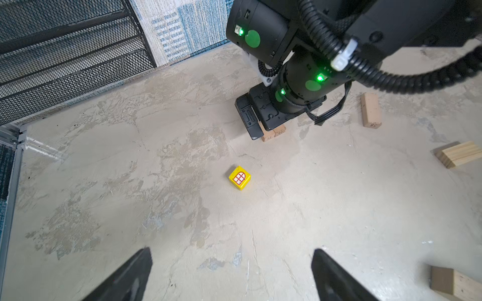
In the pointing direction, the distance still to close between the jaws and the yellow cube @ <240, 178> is 179 millimeters.
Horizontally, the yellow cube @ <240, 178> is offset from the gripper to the right.
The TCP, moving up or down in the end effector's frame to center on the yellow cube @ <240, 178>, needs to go 94 millimeters down.
